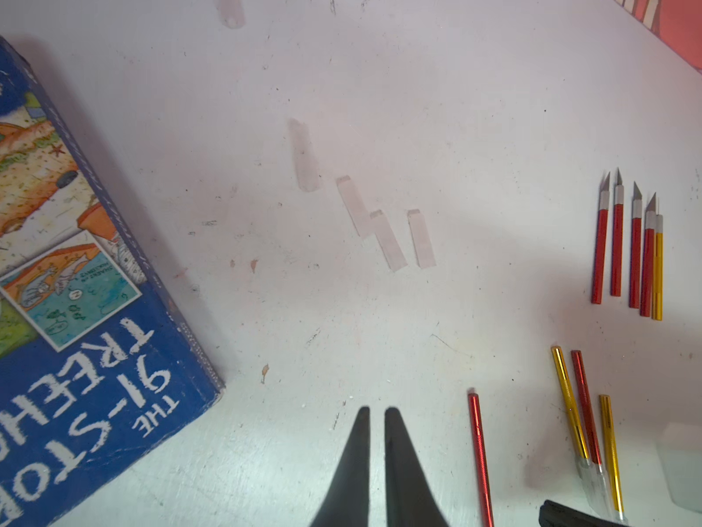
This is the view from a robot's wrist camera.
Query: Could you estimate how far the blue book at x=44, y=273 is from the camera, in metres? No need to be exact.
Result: 0.15 metres
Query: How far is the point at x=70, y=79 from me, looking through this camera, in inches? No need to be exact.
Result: 7 inches
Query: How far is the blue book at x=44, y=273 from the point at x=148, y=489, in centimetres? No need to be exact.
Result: 11 centimetres
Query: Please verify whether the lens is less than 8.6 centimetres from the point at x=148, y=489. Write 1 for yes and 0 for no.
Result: 0
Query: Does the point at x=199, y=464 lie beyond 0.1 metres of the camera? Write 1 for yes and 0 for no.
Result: 1
